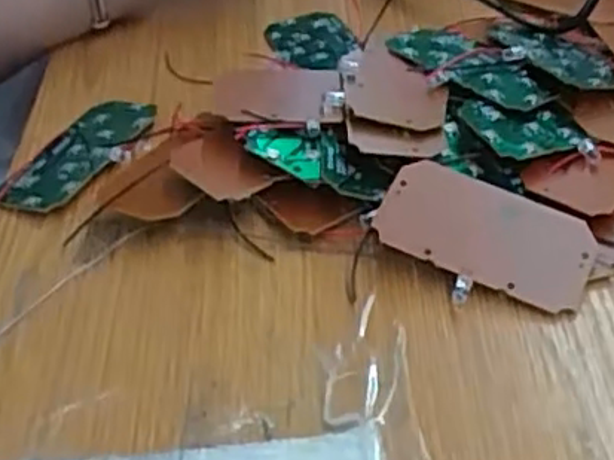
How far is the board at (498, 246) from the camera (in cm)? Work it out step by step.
Edge pixels: (384, 196), (588, 278)
Physical span: about 7.7 cm
Apparent span = sqrt((588 - 384)^2 + (278 - 196)^2) = 220 px
Focal length: about 890 px
Depth = focal length * physical span / apparent span = 890 * 7.7 / 220 = 31.1 cm
